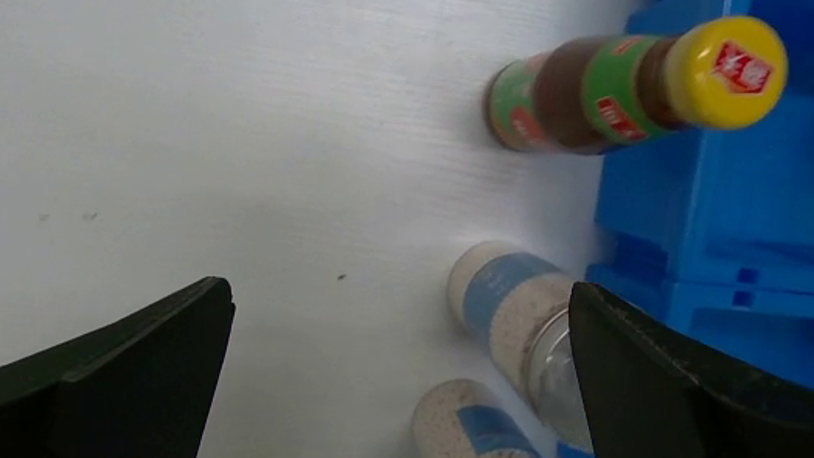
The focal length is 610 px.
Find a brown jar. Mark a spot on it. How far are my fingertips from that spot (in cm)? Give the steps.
Where the fingertips would meet: pixel (396, 295), depth ≈ 14.9 cm
Brown jar: pixel (601, 95), depth ≈ 22.5 cm
Forward = object depth - fingertip depth = 22.5 - 14.9 = 7.6 cm
Right of the fingertips ≈ 7.3 cm
Down from the fingertips ≈ -6.5 cm
Straight-line distance = √(forward² + right² + down²) = √(7.6² + 7.3² + (-6.5)²) = 12.4 cm
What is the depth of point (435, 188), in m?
0.357
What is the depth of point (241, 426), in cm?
35.7
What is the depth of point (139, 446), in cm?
10.5
